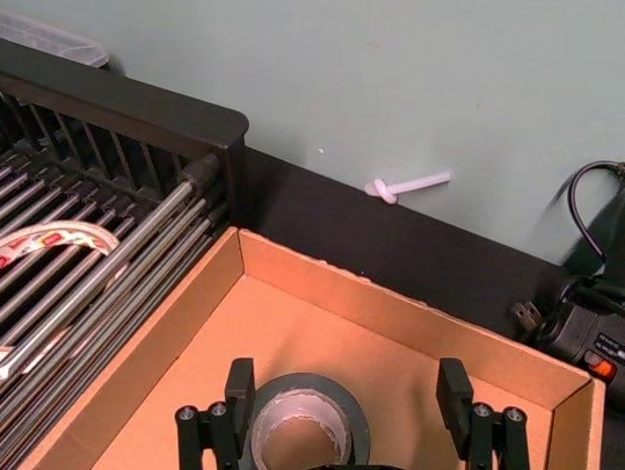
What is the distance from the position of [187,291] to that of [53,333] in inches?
2.70

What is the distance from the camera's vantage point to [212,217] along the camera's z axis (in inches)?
10.24

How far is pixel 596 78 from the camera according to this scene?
22.0cm

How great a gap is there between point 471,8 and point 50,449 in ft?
0.91

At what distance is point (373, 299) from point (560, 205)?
0.14 m

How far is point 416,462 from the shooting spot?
0.21 meters

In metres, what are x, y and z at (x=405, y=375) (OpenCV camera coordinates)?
(0.050, 0.076, 0.244)

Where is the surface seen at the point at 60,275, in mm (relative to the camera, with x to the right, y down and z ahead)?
(-153, 25, 283)

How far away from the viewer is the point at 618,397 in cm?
21.2

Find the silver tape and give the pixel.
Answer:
[304,426]

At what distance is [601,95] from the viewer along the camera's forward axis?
0.735 ft

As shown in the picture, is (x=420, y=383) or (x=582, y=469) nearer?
(x=582, y=469)

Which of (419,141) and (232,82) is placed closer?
(419,141)

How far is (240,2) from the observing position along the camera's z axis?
302mm

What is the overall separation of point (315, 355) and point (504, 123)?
171 millimetres

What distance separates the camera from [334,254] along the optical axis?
0.30m

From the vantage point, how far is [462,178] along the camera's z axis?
30.0 cm

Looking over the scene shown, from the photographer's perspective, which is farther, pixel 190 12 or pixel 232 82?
pixel 232 82
